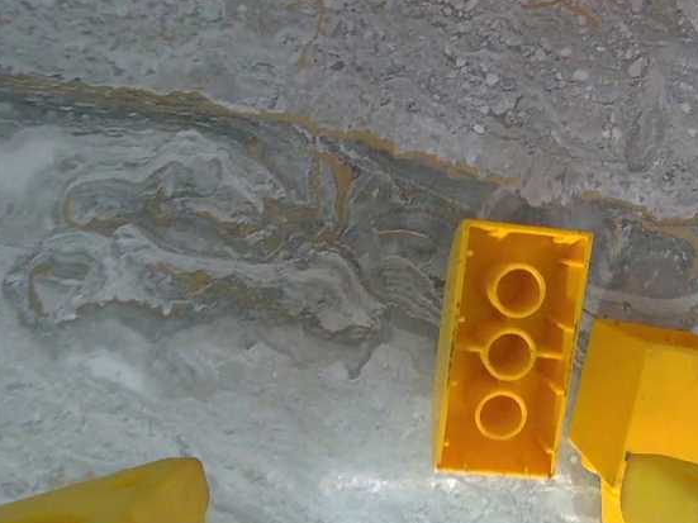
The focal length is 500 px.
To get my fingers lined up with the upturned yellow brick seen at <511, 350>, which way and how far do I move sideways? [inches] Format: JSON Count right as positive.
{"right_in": 1.0}
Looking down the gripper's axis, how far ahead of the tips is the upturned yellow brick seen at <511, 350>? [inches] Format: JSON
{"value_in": 1.6}
